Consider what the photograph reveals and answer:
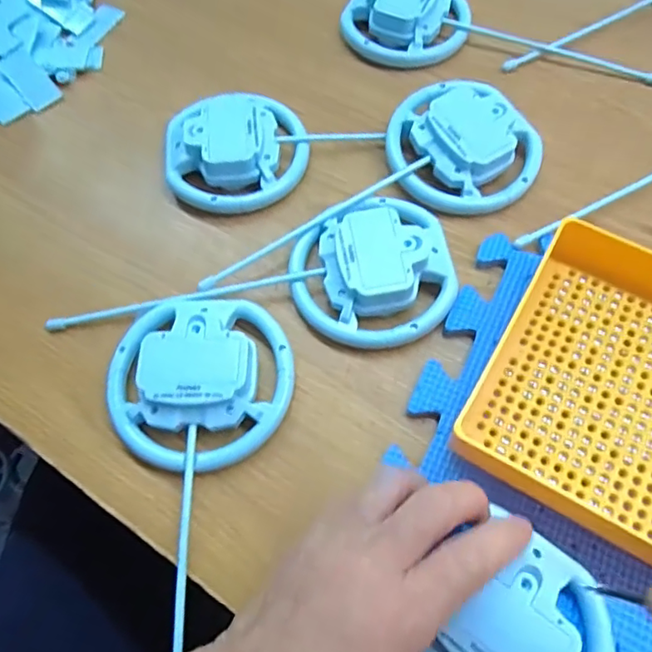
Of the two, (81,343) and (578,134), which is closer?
(81,343)

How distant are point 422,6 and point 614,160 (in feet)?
0.627

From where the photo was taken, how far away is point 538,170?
373 millimetres

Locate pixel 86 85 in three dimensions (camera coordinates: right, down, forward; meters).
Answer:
(-0.196, -0.197, 0.447)

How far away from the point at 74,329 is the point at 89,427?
0.067 m

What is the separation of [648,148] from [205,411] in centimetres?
35.3

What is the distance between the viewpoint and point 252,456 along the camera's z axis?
0.984 feet

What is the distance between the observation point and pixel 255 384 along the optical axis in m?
0.308

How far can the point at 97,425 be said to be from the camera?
1.024 feet

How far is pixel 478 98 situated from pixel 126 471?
325 mm

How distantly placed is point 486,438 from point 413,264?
106mm

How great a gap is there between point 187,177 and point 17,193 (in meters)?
0.149

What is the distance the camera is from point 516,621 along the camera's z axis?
9.01 inches

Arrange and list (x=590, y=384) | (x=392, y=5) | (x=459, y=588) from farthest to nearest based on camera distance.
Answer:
1. (x=392, y=5)
2. (x=590, y=384)
3. (x=459, y=588)

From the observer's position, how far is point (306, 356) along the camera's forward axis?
0.329m

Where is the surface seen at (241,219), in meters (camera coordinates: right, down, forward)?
(-0.059, -0.075, 0.382)

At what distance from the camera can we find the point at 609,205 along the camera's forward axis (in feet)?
1.198

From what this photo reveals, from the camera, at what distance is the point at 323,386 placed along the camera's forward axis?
319mm

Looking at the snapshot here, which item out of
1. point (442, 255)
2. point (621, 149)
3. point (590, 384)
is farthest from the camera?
point (621, 149)

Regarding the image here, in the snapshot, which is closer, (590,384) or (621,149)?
(590,384)

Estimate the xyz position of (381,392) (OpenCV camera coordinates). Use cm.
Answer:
(3.2, 3.8, 31.4)

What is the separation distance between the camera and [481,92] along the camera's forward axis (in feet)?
1.228

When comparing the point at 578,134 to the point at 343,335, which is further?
the point at 578,134
